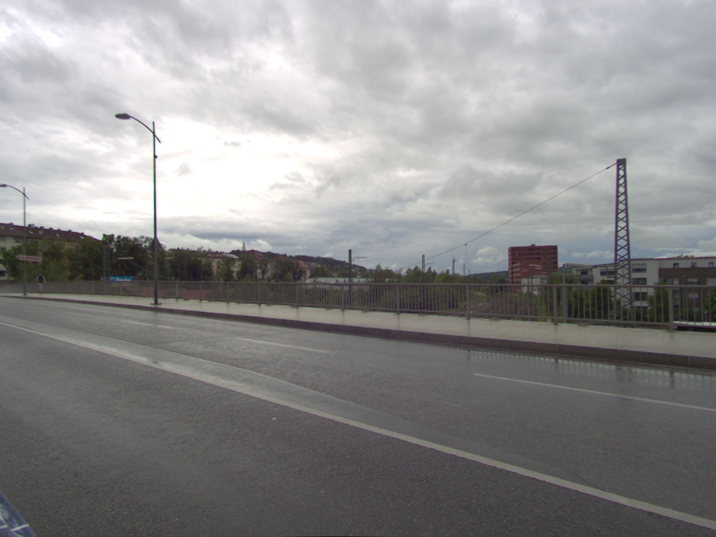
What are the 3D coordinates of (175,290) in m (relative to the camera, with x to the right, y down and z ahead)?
(-10.08, 1.18, 24.21)

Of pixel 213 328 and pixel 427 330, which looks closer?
pixel 427 330

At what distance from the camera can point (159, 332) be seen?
39.1 ft

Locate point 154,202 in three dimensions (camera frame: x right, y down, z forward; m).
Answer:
(-9.73, -3.07, 20.90)

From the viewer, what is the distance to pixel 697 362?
24.8 feet

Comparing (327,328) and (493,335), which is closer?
(493,335)

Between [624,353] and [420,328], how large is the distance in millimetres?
4675

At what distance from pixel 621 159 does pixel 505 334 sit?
753 inches

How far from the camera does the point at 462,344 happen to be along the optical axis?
32.7 feet

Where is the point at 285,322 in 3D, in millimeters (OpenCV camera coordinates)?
(-2278, 1651, 13944)

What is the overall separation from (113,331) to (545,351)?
10658 millimetres

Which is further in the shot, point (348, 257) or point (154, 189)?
point (348, 257)

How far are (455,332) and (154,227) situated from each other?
1603cm

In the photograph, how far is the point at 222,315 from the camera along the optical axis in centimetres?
1615

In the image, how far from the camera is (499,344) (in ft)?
31.6

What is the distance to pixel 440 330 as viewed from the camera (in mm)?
11182

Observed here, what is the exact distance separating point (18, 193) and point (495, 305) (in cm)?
3902

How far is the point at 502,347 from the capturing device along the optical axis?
9.56 m

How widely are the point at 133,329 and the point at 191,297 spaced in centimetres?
1097

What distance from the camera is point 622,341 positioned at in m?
9.07

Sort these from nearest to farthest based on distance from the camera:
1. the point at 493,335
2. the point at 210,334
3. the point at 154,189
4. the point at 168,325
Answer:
1. the point at 493,335
2. the point at 210,334
3. the point at 168,325
4. the point at 154,189

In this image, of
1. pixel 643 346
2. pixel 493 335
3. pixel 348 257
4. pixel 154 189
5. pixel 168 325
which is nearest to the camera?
pixel 643 346

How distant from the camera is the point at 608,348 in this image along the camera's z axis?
8383 mm
